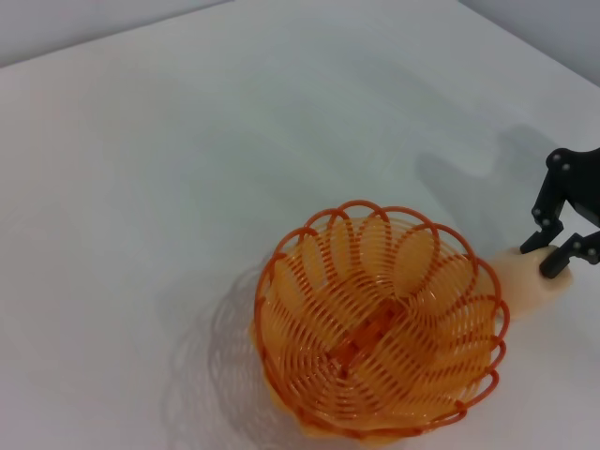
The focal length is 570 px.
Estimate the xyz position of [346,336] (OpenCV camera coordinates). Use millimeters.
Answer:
(31, 65, 341)

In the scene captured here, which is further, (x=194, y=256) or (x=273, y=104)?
(x=273, y=104)

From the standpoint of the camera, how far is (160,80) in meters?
0.467

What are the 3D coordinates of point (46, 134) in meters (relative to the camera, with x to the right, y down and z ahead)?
(-0.165, -0.062, 0.385)

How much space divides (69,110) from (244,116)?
134mm

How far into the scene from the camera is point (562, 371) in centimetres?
39.6

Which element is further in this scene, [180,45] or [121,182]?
[180,45]

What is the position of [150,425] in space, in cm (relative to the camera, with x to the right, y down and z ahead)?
(-7.0, 9.6, 28.0)

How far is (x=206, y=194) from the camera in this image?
39.7cm

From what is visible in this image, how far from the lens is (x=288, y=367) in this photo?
31.2 centimetres

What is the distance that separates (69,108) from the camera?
0.409 meters

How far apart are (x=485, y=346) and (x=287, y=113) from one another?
0.259m

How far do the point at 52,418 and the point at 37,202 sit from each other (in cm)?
13.6

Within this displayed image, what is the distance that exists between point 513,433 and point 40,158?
339 millimetres

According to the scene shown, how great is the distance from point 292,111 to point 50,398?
1.033 feet

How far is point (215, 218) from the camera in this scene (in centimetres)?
38.4

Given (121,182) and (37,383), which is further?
(121,182)

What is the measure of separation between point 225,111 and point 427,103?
9.12 inches

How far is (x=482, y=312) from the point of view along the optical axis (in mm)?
367

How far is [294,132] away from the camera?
481 millimetres

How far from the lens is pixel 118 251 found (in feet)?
1.118

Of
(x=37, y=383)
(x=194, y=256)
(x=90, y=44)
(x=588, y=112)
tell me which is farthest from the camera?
(x=588, y=112)

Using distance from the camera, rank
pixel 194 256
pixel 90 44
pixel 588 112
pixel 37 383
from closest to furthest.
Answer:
pixel 37 383, pixel 194 256, pixel 90 44, pixel 588 112
